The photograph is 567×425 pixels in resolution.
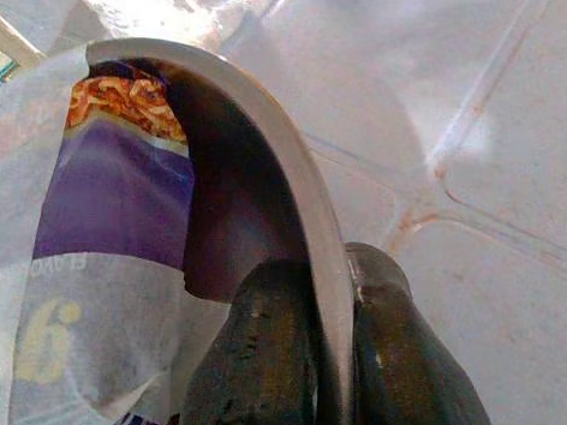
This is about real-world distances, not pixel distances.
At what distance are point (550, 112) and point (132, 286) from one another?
0.108 metres

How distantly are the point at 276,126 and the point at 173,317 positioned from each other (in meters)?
0.045

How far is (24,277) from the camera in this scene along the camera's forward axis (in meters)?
0.102

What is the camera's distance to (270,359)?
5.9 cm

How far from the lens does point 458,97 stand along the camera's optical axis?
0.450ft

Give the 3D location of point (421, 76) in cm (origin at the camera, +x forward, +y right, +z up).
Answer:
(14.8, 4.1, 4.1)

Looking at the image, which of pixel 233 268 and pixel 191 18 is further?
pixel 191 18

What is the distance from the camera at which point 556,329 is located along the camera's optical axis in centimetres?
10.0

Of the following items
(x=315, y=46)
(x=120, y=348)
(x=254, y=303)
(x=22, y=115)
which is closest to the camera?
(x=254, y=303)

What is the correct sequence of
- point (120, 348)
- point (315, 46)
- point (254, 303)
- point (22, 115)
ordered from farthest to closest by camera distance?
point (315, 46) → point (22, 115) → point (120, 348) → point (254, 303)

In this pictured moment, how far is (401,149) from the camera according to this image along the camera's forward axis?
137mm

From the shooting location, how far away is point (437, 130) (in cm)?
13.5

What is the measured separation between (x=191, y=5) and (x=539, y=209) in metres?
0.140

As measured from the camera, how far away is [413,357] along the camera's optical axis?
0.197 feet

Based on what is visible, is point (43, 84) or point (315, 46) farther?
point (315, 46)

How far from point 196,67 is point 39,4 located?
26.2 cm

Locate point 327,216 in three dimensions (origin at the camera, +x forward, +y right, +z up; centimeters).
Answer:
(7.8, 0.7, -0.1)

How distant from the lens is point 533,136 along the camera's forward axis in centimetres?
12.1

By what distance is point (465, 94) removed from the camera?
0.448ft

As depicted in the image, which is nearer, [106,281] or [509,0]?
[106,281]

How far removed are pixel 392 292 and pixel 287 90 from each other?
12.2cm

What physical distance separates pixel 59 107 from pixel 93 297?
0.172ft

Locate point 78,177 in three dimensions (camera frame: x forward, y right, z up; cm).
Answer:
(10.9, -4.6, 0.8)
